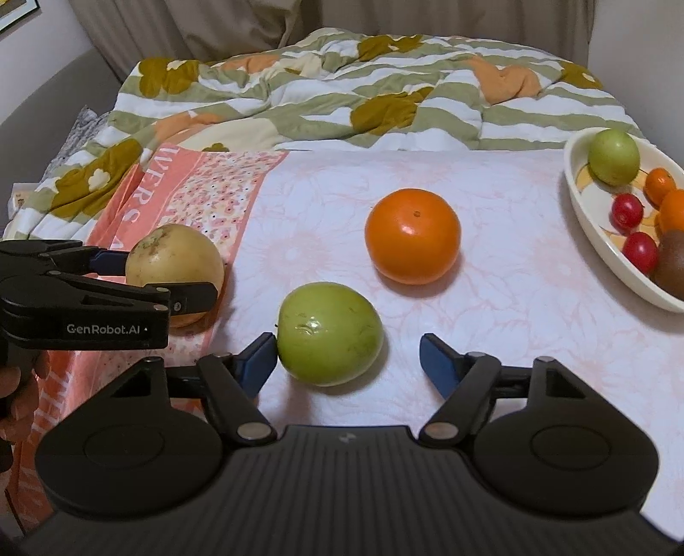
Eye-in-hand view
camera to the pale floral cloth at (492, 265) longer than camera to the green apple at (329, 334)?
Yes.
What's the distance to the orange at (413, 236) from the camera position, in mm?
About 171 millimeters.
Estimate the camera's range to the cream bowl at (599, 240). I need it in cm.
About 16.0 centimeters.
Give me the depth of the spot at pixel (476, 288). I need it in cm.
About 19.1 centimeters.
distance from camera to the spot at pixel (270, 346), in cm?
About 13.4 centimeters.
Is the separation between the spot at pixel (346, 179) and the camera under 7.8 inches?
No.
